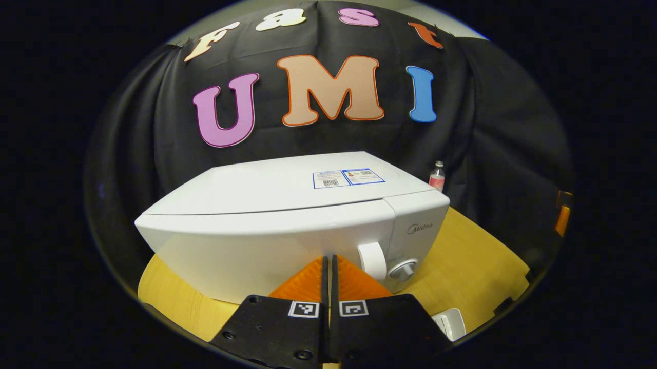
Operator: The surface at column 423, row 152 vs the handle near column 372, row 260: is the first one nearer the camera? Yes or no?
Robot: no
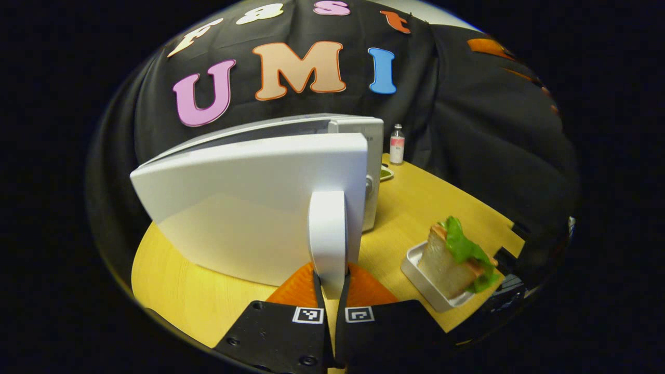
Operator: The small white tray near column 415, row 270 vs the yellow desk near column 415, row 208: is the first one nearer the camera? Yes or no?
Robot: yes
